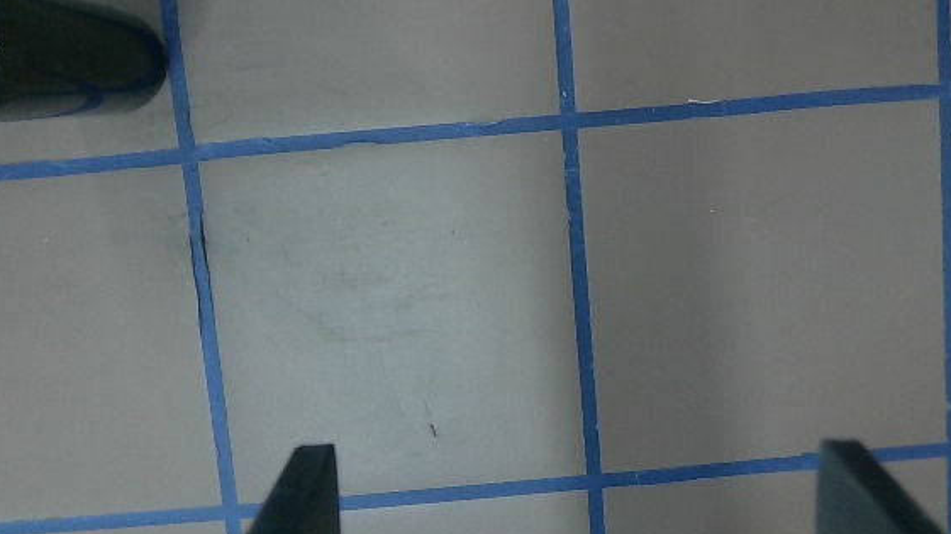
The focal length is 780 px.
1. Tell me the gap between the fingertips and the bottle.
Approx. 33 cm
